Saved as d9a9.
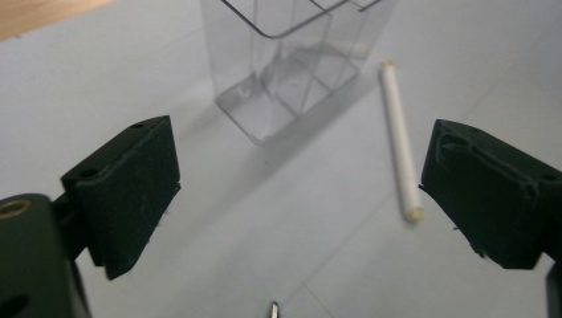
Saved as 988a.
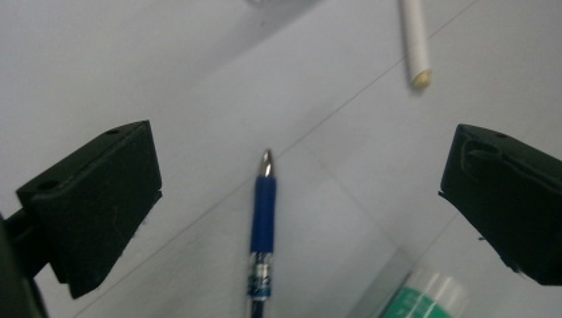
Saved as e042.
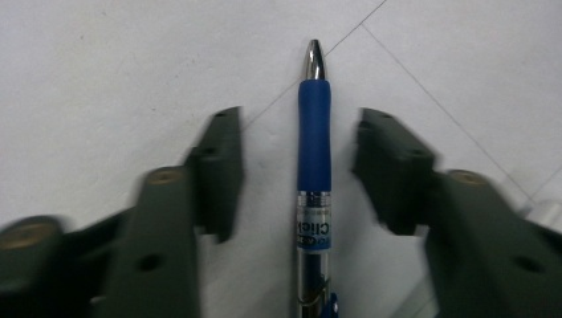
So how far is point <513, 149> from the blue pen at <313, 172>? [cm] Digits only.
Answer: 7.8
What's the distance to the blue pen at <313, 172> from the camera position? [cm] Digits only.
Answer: 9.7
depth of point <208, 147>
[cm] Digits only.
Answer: 7.4
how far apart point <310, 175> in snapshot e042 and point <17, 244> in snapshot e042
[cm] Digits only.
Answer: 7.4
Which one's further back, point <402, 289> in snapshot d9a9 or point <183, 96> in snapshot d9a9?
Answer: point <183, 96> in snapshot d9a9
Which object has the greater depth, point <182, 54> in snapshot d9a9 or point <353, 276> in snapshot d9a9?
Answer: point <182, 54> in snapshot d9a9
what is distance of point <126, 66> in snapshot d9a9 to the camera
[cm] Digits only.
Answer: 23.9
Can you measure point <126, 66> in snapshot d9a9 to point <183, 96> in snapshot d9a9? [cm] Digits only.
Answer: 5.7
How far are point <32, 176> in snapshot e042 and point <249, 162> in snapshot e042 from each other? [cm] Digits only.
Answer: 8.0
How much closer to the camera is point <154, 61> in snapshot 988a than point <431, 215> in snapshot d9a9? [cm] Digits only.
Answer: 3.5
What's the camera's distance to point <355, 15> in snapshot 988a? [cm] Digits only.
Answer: 20.5
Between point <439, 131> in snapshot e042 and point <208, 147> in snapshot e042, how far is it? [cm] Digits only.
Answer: 8.5
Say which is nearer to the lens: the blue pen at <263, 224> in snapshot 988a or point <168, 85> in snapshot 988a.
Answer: blue pen at <263, 224> in snapshot 988a
